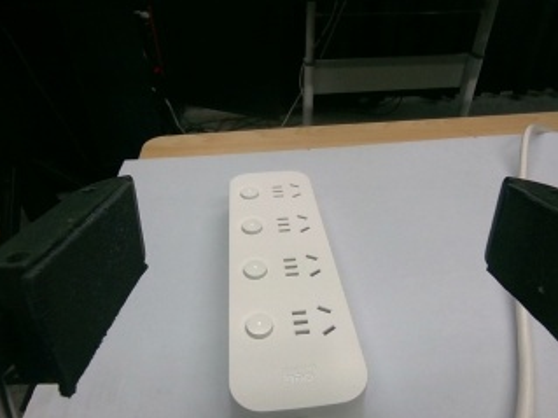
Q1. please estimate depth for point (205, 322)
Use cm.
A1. 24.0 cm

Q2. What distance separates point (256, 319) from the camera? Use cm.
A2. 20.4 cm

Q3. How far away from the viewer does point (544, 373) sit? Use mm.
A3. 206 mm

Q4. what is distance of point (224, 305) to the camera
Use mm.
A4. 252 mm

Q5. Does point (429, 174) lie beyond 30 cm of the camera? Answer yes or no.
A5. yes

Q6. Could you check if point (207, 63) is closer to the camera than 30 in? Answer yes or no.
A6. no

